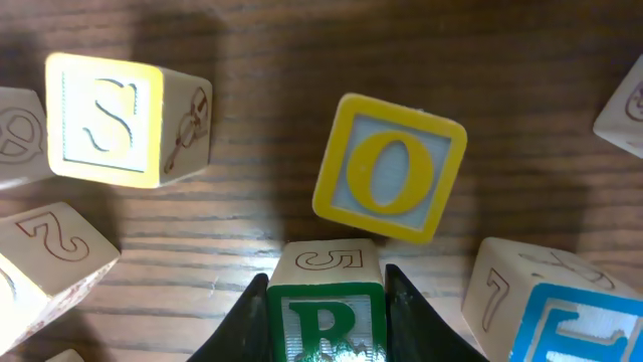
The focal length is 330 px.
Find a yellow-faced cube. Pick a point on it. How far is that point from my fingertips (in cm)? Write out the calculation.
Where the fingertips would meet: pixel (317, 299), depth ~ 9.5 cm
Yellow-faced cube: pixel (396, 146), depth ~ 7.4 cm
Ahead = object depth - fingertip depth = 7.4 - 9.5 = -2.1 cm
Right of the fingertips ~ 1.8 cm
Down from the fingertips ~ -4.2 cm
Total distance = sqrt(ahead**2 + right**2 + down**2) = sqrt((-2.1)**2 + 1.8**2 + (-4.2)**2) = 5.0 cm
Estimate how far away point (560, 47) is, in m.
0.094
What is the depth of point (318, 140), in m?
0.105
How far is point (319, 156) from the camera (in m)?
0.106
